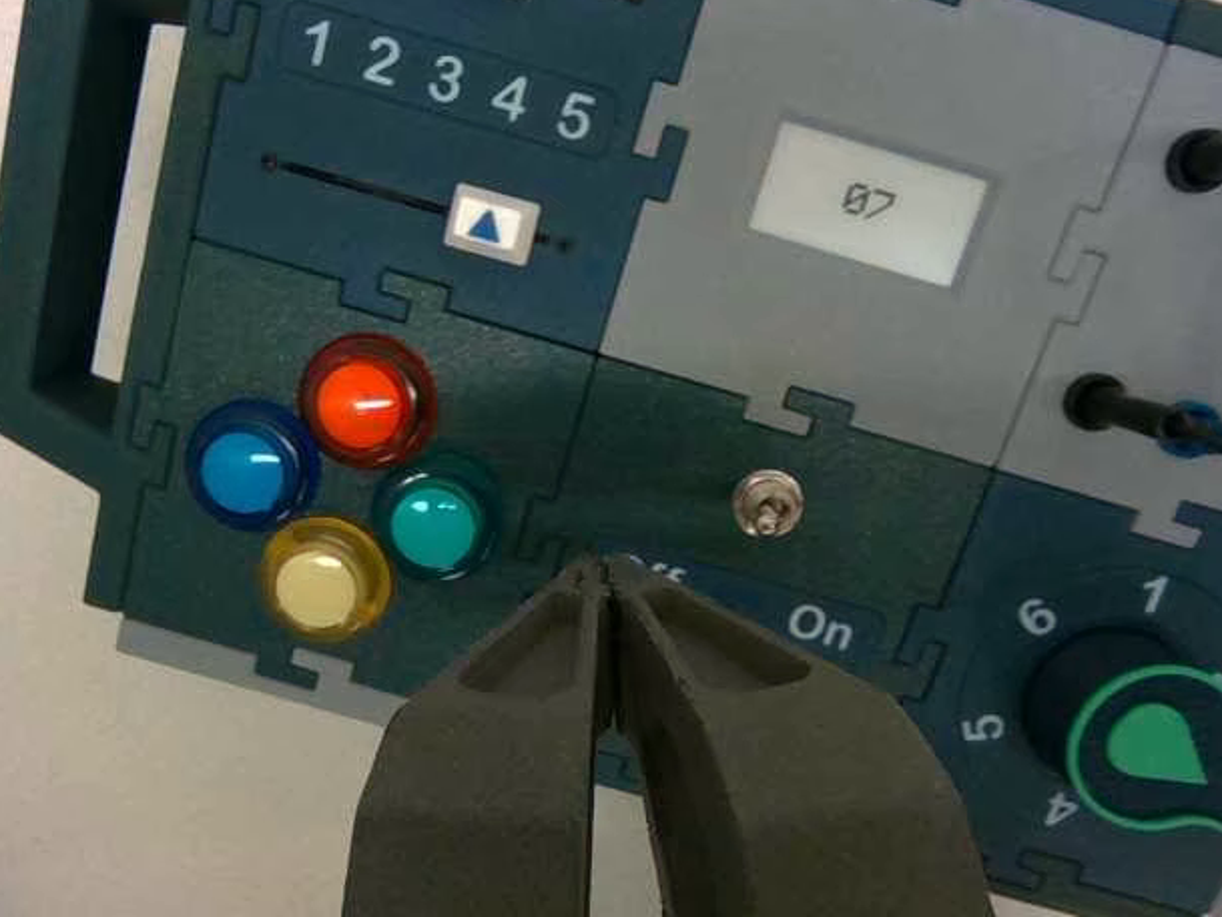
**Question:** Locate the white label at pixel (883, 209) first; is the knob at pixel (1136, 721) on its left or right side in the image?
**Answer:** Right.

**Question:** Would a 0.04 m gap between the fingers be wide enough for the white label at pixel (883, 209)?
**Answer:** Yep.

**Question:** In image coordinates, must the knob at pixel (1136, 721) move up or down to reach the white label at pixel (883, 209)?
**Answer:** Up.

